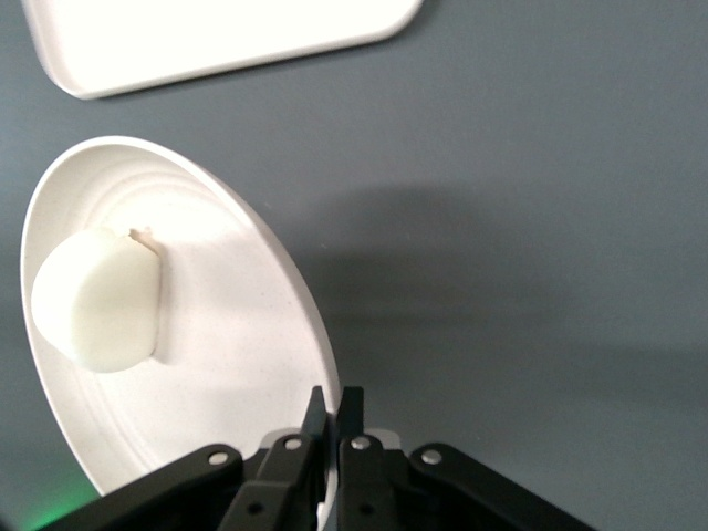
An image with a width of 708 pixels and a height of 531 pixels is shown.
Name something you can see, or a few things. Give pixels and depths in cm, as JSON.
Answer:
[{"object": "bun", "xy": [97, 301], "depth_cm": 17.6}, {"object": "plate", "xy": [221, 343], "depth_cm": 18.4}]

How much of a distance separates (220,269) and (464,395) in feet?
0.703

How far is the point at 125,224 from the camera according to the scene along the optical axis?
0.617 feet

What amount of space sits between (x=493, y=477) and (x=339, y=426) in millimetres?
49

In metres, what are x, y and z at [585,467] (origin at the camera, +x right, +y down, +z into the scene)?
(0.161, 0.141, 0.299)

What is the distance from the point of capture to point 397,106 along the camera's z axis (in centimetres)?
26.8

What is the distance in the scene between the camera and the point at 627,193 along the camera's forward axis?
242 mm

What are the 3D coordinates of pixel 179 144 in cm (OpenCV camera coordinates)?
(-13.6, -9.4, 32.7)

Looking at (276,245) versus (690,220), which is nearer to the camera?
(276,245)

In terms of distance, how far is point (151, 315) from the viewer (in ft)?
0.640

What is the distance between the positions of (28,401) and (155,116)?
394 mm

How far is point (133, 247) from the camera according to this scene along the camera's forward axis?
0.183 metres

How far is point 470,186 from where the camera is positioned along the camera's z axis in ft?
0.881

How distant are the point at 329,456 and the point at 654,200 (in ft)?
0.738

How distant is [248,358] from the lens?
0.177 m

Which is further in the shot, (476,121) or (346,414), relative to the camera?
(476,121)

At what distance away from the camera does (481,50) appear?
24.4 centimetres

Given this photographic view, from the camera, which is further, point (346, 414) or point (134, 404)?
point (134, 404)
